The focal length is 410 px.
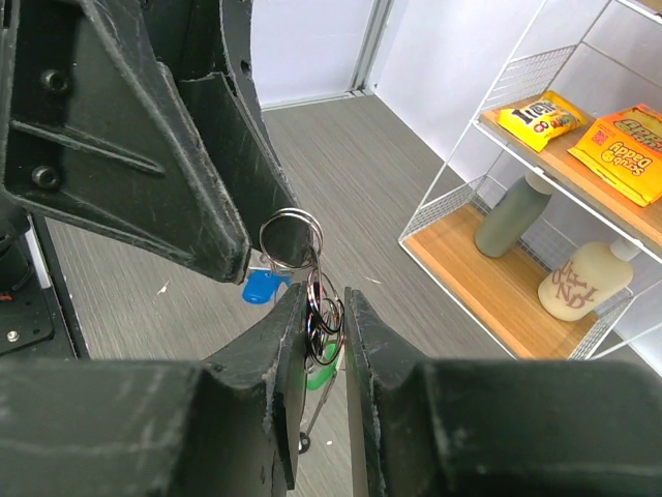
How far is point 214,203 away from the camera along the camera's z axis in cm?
11.5

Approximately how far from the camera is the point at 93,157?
0.128 meters

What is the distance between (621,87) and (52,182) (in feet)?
2.171

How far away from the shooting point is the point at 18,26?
10.8 centimetres

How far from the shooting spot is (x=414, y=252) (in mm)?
645

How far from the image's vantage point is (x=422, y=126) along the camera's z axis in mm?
878

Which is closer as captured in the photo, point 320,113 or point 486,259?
point 486,259

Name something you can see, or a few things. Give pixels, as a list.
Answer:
- keyring (311, 250)
- blue key (264, 287)
- green key (318, 381)

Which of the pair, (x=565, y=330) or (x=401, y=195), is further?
(x=401, y=195)

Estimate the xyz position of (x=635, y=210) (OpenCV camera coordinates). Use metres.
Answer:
(0.321, -0.039, 0.424)

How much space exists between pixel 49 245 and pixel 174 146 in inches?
20.29

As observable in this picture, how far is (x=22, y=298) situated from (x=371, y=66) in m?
0.814

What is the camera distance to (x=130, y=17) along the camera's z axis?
11.5 centimetres

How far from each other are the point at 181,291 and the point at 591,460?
0.535 metres

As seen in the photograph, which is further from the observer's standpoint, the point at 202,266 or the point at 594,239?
the point at 594,239

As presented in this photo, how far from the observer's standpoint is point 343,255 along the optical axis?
621 mm

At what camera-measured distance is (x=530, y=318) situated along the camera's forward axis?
61.2cm

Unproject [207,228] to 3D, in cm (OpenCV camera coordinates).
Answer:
(-3.6, -0.6, 11.7)
